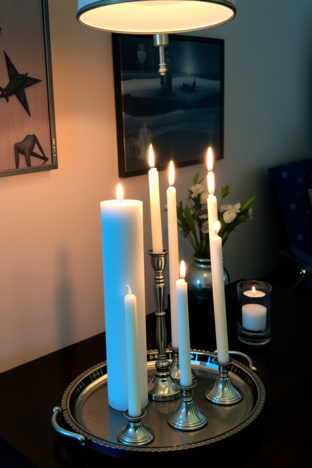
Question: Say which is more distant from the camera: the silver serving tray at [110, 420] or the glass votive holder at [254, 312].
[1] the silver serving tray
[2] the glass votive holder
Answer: [2]

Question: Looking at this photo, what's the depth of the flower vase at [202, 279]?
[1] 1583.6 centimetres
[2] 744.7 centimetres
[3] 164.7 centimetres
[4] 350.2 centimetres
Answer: [3]

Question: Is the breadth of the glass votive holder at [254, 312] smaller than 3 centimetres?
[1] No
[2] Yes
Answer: [1]

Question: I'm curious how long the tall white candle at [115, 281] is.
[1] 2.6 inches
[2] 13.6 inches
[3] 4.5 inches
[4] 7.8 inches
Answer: [2]

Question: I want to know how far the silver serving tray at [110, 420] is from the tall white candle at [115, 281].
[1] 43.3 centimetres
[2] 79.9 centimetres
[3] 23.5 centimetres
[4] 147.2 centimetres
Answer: [3]

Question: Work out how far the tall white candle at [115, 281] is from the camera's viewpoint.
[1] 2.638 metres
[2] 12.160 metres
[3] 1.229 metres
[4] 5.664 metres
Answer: [3]

